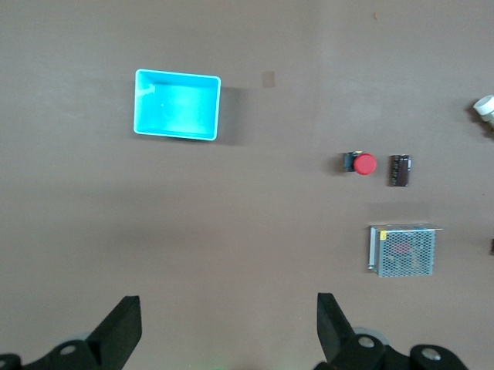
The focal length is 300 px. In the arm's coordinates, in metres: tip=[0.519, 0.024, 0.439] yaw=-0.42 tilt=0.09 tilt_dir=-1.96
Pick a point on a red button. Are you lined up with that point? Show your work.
Red button: pixel (364, 165)
Spot straight below the gripper: (243, 180)
Offset right in the picture ≈ 0.213 m
Offset up in the picture ≈ 0.036 m
Picture right, in the arm's axes = (cos(yaw), sin(yaw)) = (cos(-0.42), sin(-0.42)) = (0.913, -0.408)
Picture up, in the arm's axes = (-sin(yaw), cos(yaw)) = (0.408, 0.913)
Move = offset right × picture right + offset up × picture up = 0.213 × (0.913, -0.408) + 0.036 × (0.408, 0.913) = (0.209, -0.054) m
Goal = tip + move = (0.519, 0.024) + (0.209, -0.054) = (0.728, -0.030) m
Length of the move = √(0.209² + (-0.054)²) = 0.216 m
Lined up (within 0.02 m)? 0.216 ≥ 0.02, so no
